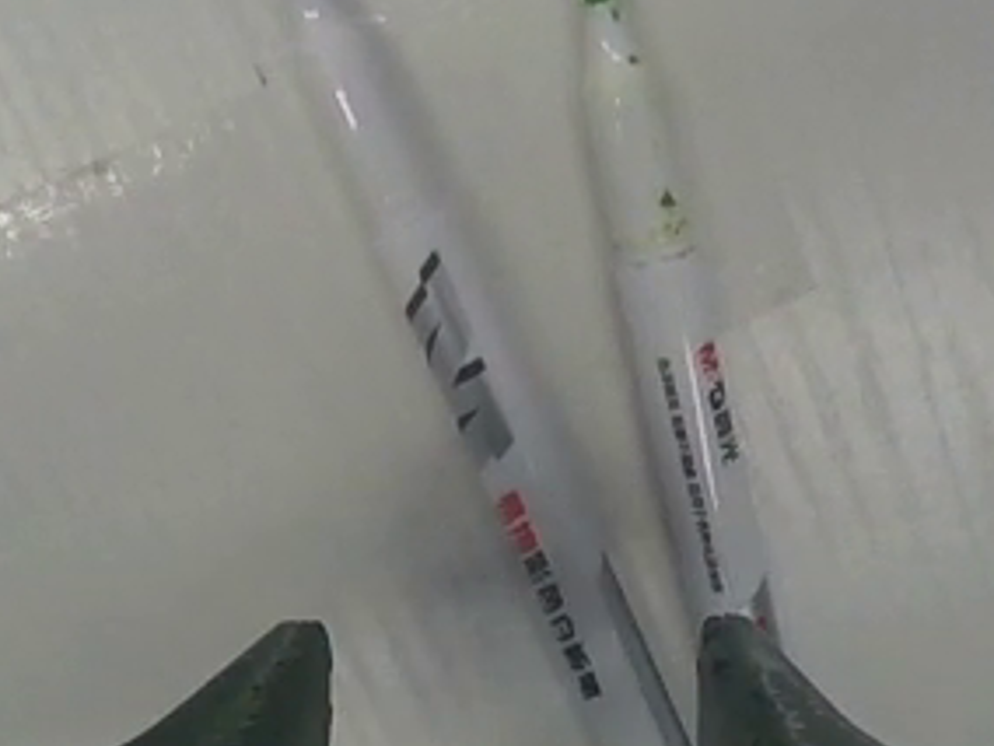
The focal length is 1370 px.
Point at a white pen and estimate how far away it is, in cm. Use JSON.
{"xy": [526, 460], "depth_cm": 16.5}
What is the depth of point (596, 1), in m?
0.150
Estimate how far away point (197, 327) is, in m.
0.160
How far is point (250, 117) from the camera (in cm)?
15.3
